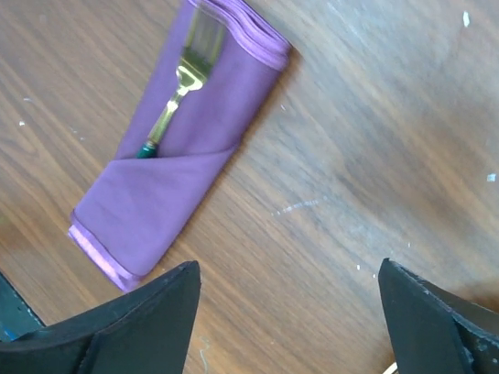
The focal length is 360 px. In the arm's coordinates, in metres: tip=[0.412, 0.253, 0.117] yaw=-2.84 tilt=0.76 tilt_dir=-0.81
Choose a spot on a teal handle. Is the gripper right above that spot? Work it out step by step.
Teal handle: pixel (147, 150)
Going straight down, the gripper lands at: (349, 221)
Error right in the picture ~ -0.153 m
Error up in the picture ~ 0.047 m
Picture right, in the arm's axes = (cos(yaw), sin(yaw)) = (cos(-2.84), sin(-2.84)) = (-0.955, -0.297)
Picture up, in the arm's axes = (-sin(yaw), cos(yaw)) = (0.297, -0.955)
Move = error right * picture right + error up * picture up = -0.153 * (-0.955, -0.297) + 0.047 * (0.297, -0.955) = (0.160, 0.001) m
Target = tip + move = (0.412, 0.253) + (0.160, 0.001) = (0.572, 0.254) m
Distance to move = sqrt(0.160**2 + 0.001**2) = 0.160 m
Lined up (within 0.02 m)? 0.160 >= 0.02, so no
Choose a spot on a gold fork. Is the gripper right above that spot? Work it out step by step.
Gold fork: pixel (204, 40)
Going straight down, the gripper lands at: (349, 221)
Error right in the picture ~ -0.092 m
Error up in the picture ~ 0.115 m
Picture right, in the arm's axes = (cos(yaw), sin(yaw)) = (cos(-2.84), sin(-2.84)) = (-0.955, -0.297)
Picture up, in the arm's axes = (-sin(yaw), cos(yaw)) = (0.297, -0.955)
Move = error right * picture right + error up * picture up = -0.092 * (-0.955, -0.297) + 0.115 * (0.297, -0.955) = (0.122, -0.083) m
Target = tip + move = (0.412, 0.253) + (0.122, -0.083) = (0.534, 0.170) m
Distance to move = sqrt(0.122**2 + (-0.083)**2) = 0.148 m
Lined up (within 0.02 m)? 0.148 >= 0.02, so no
